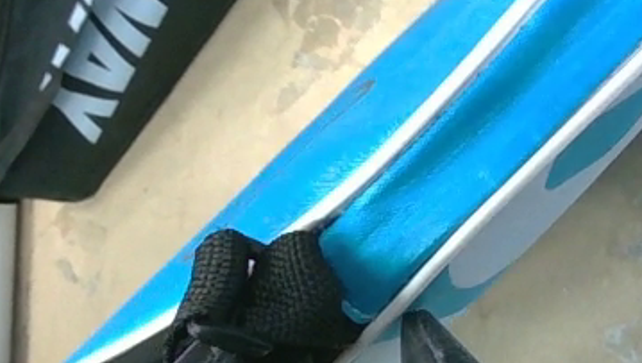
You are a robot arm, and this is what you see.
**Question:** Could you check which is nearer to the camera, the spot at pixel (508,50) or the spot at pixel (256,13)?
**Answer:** The spot at pixel (508,50), by the look of it.

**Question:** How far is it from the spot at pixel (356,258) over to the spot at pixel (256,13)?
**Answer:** roughly 37.0 cm

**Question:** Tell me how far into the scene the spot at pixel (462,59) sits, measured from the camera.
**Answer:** Depth: 14.4 cm.

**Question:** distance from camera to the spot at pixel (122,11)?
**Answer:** Looks like 46.7 cm.

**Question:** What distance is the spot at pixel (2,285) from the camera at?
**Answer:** It's 66.2 cm away.

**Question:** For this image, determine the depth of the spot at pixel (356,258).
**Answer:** Roughly 14.2 cm from the viewpoint.

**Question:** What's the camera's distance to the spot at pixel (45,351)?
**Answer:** It's roughly 63.9 cm from the lens.

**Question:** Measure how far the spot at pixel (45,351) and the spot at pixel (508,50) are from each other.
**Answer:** It comes to 58.7 cm.

